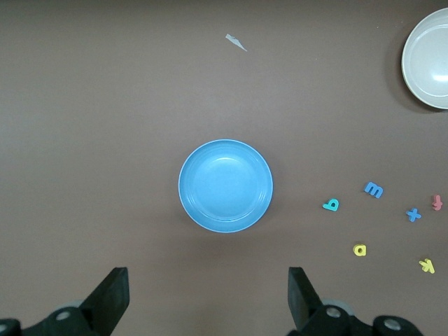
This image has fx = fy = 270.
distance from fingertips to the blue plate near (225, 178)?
roughly 0.42 m
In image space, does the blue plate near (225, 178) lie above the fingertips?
yes
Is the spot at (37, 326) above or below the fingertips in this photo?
below
